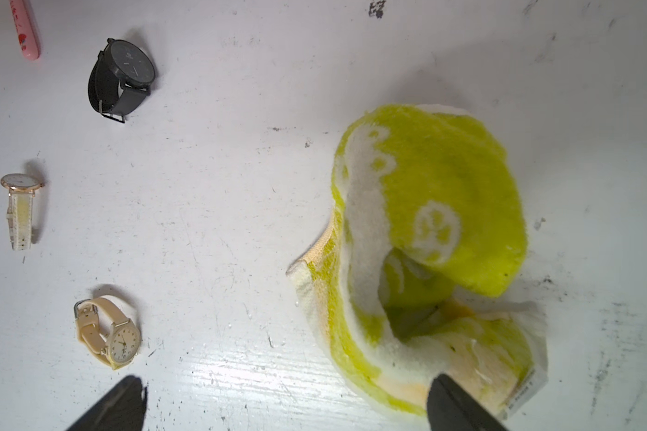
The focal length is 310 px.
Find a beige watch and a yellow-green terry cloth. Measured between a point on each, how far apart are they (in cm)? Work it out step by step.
Beige watch: at (115, 349), depth ≈ 27.4 cm
Yellow-green terry cloth: at (425, 232), depth ≈ 11.6 cm
Offset across the image ≈ 22.8 cm
Depth offset = 27.4 - 11.6 = 15.8 cm
Straight-line distance = sqrt(offset across the image^2 + depth offset^2) = sqrt(22.8^2 + 15.8^2) = 27.7 cm
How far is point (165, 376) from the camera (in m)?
0.289
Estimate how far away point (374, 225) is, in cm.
11.7
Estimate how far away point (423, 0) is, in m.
0.217
